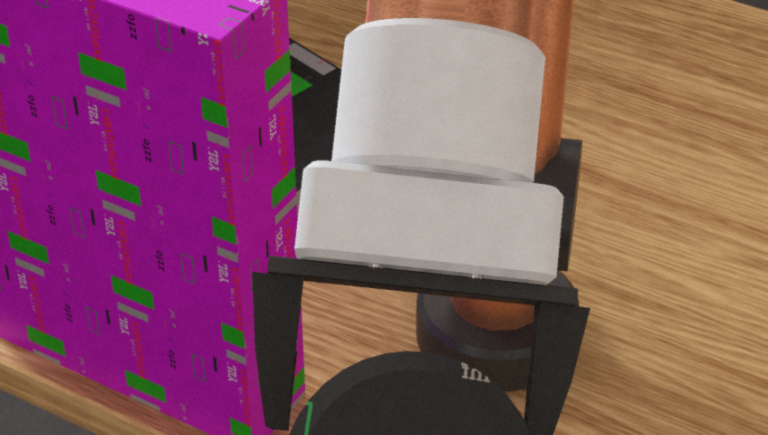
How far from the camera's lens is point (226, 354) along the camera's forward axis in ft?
2.975

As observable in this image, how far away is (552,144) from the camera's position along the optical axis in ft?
2.999

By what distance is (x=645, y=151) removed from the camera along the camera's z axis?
117.1cm

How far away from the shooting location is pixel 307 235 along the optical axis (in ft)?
1.801

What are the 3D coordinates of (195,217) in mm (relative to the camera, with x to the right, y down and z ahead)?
(-99, 0, 851)

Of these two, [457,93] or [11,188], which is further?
[11,188]

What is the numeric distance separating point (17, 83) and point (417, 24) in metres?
0.377

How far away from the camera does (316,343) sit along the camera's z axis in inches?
40.24

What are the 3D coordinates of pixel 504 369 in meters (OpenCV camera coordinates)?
(0.072, 0.091, 0.972)

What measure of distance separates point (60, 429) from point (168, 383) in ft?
2.912

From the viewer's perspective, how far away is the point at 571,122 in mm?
1198

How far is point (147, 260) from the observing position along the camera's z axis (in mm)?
895

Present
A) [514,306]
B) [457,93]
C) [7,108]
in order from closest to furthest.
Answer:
1. [457,93]
2. [7,108]
3. [514,306]

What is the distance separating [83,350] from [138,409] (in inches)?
1.91

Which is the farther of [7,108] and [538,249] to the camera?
[7,108]

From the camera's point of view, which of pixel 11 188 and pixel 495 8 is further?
pixel 11 188

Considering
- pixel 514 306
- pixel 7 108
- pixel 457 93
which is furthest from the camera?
pixel 514 306

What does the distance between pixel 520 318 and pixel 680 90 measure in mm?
329

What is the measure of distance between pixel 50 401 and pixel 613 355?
1.152 ft

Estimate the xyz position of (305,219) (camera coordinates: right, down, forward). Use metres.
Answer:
(-0.027, 0.001, 0.551)

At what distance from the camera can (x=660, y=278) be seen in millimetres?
1068

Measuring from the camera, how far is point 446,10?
555mm

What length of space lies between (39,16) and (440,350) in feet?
1.049
